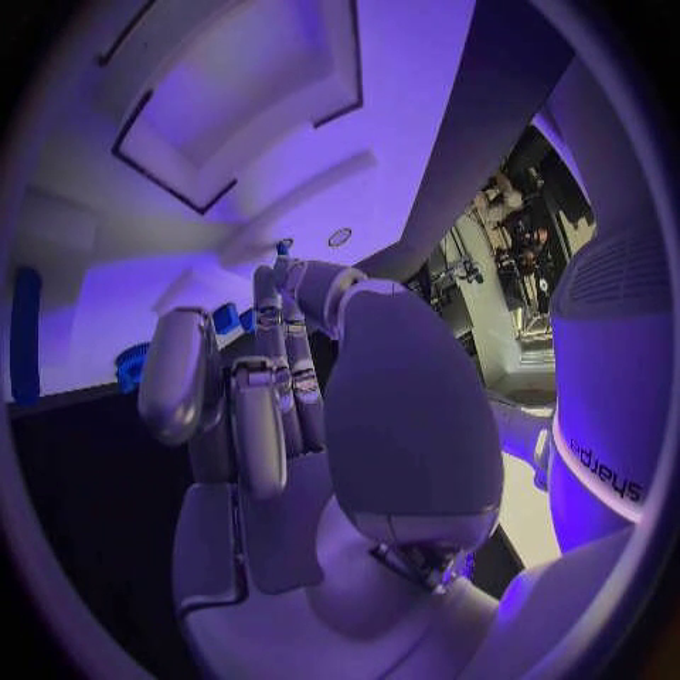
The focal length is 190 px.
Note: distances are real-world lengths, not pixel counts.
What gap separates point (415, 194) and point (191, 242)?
0.606 ft

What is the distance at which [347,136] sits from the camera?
0.244 feet

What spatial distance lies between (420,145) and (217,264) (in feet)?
0.494

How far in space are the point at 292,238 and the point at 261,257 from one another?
0.025 m

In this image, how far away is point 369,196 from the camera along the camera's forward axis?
0.413 ft

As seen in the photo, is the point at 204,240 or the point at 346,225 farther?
the point at 346,225

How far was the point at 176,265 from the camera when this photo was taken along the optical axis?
0.087 meters

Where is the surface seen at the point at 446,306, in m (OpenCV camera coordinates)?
(0.944, -0.218, 1.449)

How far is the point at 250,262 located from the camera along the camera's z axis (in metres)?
0.129

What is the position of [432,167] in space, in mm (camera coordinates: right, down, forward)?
(83, -117, 126)

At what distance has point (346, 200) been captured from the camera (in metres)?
0.117

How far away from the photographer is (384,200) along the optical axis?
0.465 ft

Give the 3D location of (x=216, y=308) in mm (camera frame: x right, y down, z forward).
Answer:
(-110, -23, 155)

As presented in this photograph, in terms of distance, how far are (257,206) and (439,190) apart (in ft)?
0.617

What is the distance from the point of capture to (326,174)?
0.296 ft

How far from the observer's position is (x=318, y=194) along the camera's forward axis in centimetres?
9.9

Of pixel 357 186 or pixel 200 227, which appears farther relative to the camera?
pixel 357 186

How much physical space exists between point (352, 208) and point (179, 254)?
0.117 m

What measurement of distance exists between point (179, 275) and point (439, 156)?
0.669ft

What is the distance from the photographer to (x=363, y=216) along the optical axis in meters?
0.148
